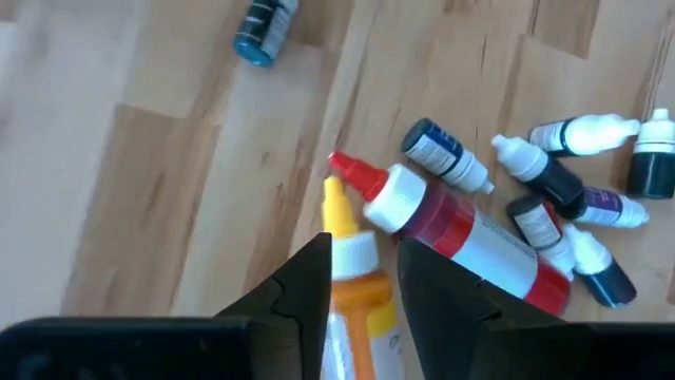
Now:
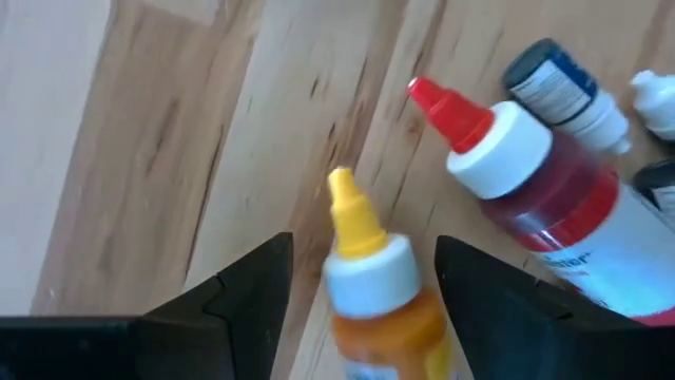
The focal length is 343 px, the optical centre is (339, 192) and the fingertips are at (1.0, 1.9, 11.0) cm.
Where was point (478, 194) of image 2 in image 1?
[384, 229]
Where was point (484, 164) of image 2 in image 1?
[384, 207]
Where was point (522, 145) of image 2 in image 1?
[407, 193]
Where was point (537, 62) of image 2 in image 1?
[418, 135]
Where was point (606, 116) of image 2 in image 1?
[470, 168]
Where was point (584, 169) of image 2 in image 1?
[447, 206]
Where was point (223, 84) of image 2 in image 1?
[197, 161]
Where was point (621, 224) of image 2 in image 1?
[477, 242]
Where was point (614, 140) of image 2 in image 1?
[480, 184]
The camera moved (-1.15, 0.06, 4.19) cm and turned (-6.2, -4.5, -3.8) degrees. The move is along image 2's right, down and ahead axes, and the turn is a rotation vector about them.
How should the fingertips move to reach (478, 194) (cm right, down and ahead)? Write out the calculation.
In image 1: (384, 229)
Lens distortion: small
Without the rotation = (384, 229) rotated by (6.2, 4.5, 3.8) degrees = (410, 196)
Shift in x = 410 − 478 = -68 px
Pixels from centre = 410 − 339 = 71 px
Depth = (focal length × move right − pixels from centre × move ahead) ÷ shift = (343 × (-1.15) − 71 × 4.19) ÷ (-68) = (-394.45 − 297.49) ÷ (-68) = -691.94 ÷ (-68) = 10.2 cm
Right of the camera = (x − centre x) × depth ÷ focal length = (478 − 339) × 10.2 ÷ 343 = 4.1 cm
Down from the camera = (y − centre y) × depth ÷ focal length = (194 − 192) × 10.2 ÷ 343 = 0.1 cm
Offset = (right, down, depth) − fingertips = (4.1, 0.1, 10.2) − (1.0, 1.9, 11.0) = (3.1, -1.8, -0.8) cm
Between the fingers? no
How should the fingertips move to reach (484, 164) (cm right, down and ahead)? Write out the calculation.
In image 1: (384, 207)
Lens distortion: small
Without the rotation = (384, 207) rotated by (6.2, 4.5, 3.8) degrees = (412, 174)
Shift in x = 412 − 484 = -72 px
Pixels from centre = 412 − 339 = 73 px
Depth = (focal length × move right − pixels from centre × move ahead) ÷ shift = (343 × (-1.15) − 73 × 4.19) ÷ (-72) = (-394.45 − 305.87) ÷ (-72) = -700.32 ÷ (-72) = 9.7 cm
Right of the camera = (x − centre x) × depth ÷ focal length = (484 − 339) × 9.7 ÷ 343 = 4.1 cm
Down from the camera = (y − centre y) × depth ÷ focal length = (164 − 192) × 9.7 ÷ 343 = -0.8 cm
Offset = (right, down, depth) − fingertips = (4.1, -0.8, 9.7) − (1.0, 1.9, 11.0) = (3.1, -2.7, -1.3) cm
Between the fingers? no
